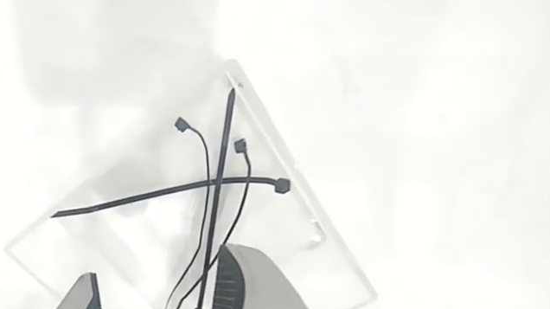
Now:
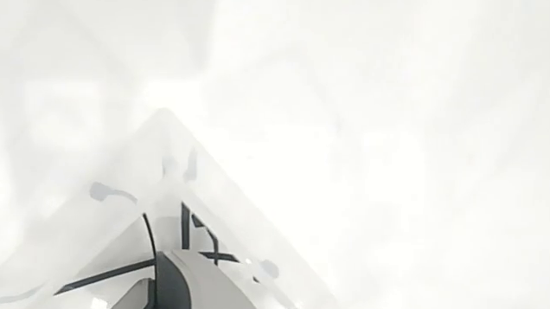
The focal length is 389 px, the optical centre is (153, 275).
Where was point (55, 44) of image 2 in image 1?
[160, 2]
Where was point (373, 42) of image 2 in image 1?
[377, 24]
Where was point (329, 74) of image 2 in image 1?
[345, 44]
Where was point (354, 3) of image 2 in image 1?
out of view
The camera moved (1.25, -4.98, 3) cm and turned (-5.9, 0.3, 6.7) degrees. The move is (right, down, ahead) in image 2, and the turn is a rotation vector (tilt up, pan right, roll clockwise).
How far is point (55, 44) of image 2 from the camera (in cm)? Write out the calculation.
In image 1: (160, 2)
Lens distortion: small
With the camera's turn undone = (160, 2) rotated by (5.9, -0.3, -6.7) degrees = (121, -61)
Parallax in y = -61 - 44 = -105 px
Pixels from centre = -61 - 275 = -336 px
Depth = (focal length * move down - pixels from centre * move ahead) / parallax = (389 * (-4.98) - (-336) * 3) / (-105) = (-1937.22 - (-1008)) / (-105) = -929.22 / (-105) = 8.8 cm
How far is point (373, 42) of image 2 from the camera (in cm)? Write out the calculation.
In image 1: (377, 24)
Lens distortion: small
With the camera's turn undone = (377, 24) rotated by (5.9, -0.3, -6.7) degrees = (357, -63)
Parallax in y = -63 - 42 = -105 px
Pixels from centre = -63 - 275 = -338 px
Depth = (focal length * move down - pixels from centre * move ahead) / parallax = (389 * (-4.98) - (-338) * 3) / (-105) = (-1937.22 - (-1014)) / (-105) = -923.22 / (-105) = 8.8 cm
